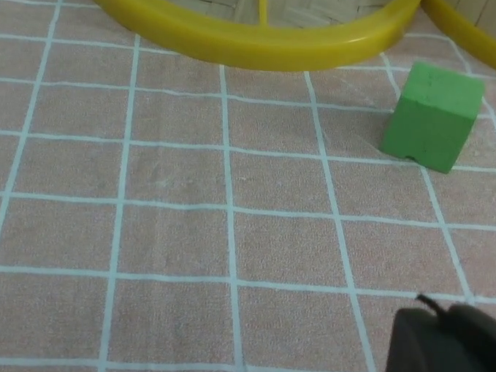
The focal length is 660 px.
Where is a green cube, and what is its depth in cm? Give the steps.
Location: (432, 117)
Endpoints: (415, 161), (451, 71)
Apparent span = sqrt((451 - 415)^2 + (161 - 71)^2) = 97 px
Physical span: about 4.7 cm
Distance = focal length * physical span / apparent span = 660 * 4.7 / 97 = 32.0 cm
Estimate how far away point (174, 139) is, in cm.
31.9
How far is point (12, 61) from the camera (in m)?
0.349
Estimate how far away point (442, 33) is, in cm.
41.7
